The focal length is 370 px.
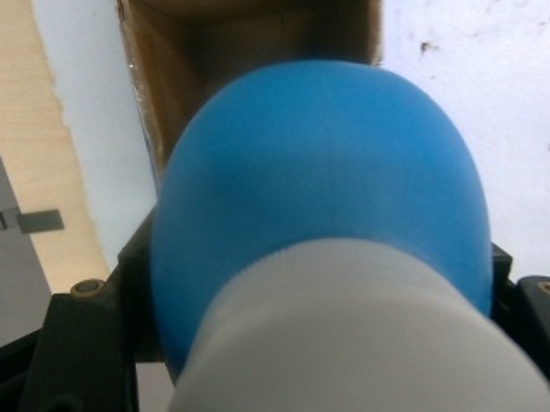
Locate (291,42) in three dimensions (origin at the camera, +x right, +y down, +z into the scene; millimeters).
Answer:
(12, -128, 292)

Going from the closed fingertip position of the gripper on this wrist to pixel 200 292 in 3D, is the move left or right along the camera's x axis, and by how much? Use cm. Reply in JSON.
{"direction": "left", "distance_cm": 2.0}

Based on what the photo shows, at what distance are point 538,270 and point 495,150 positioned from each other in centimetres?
13.3

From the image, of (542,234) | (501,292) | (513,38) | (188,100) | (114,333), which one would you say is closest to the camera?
(114,333)

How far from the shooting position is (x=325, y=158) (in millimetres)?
76

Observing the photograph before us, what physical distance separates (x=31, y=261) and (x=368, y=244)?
132.2 cm

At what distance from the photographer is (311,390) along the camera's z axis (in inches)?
1.82

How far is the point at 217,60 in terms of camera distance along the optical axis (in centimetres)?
29.5

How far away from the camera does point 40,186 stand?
0.350 metres

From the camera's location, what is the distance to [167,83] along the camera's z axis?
18.6 centimetres

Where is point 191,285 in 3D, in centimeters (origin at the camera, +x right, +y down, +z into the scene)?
(-1.8, 1.7, 7.9)

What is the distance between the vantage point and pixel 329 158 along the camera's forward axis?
3.00 inches

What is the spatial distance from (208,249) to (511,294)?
0.072 meters

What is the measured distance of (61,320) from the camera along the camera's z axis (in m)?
0.073

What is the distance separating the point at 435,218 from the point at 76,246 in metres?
0.375

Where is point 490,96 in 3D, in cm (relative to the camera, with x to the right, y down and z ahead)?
(17.7, -9.0, 31.4)

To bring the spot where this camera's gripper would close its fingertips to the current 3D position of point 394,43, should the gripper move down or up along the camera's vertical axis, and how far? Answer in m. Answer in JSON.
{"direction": "up", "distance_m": 0.136}

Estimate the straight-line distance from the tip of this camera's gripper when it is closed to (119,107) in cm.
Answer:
26.8

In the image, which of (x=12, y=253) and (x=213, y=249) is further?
(x=12, y=253)

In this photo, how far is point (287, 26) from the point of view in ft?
0.945

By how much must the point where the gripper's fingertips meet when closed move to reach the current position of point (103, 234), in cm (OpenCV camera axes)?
(-17.3, 2.0, 24.5)

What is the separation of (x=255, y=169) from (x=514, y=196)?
345 millimetres

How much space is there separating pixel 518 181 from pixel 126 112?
352 mm

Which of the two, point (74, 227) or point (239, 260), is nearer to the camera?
point (239, 260)

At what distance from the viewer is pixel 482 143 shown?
327 mm

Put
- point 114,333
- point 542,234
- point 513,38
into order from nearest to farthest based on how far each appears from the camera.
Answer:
point 114,333
point 513,38
point 542,234

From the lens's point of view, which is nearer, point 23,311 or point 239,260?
point 239,260
